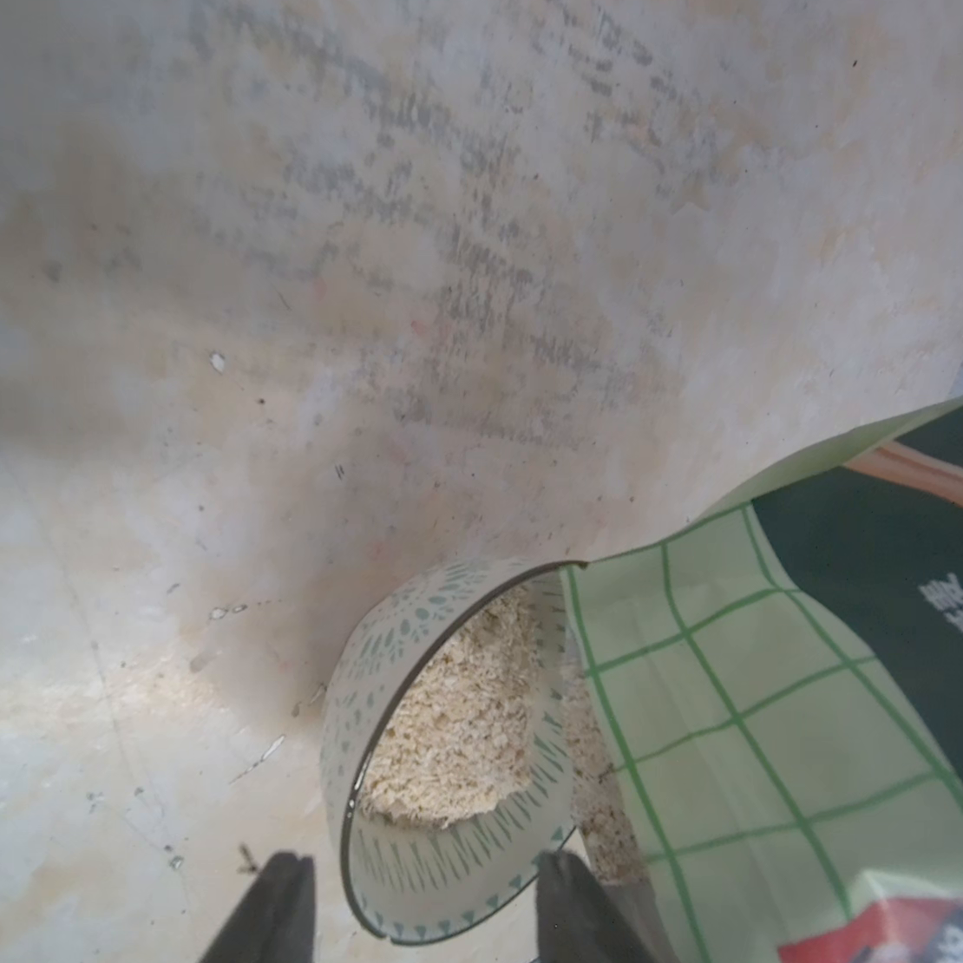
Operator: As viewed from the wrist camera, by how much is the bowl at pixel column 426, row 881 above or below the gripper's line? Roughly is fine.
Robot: Down by 9 centimetres.
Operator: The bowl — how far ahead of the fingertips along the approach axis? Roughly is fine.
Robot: 6 centimetres.
